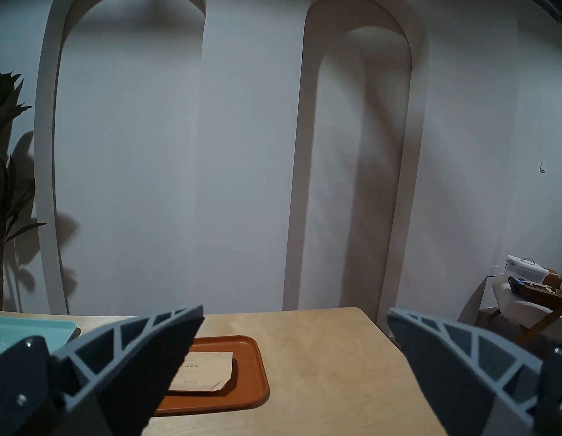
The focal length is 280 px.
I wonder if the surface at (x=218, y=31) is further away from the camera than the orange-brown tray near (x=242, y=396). yes
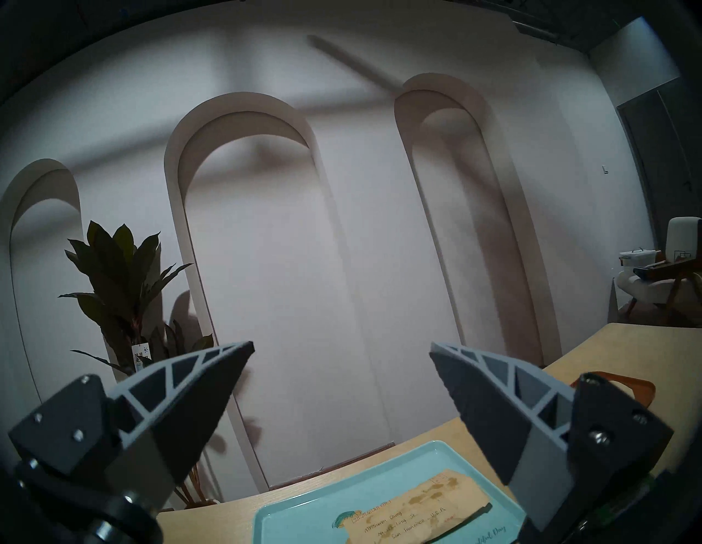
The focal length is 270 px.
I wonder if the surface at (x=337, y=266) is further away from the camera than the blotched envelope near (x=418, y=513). yes
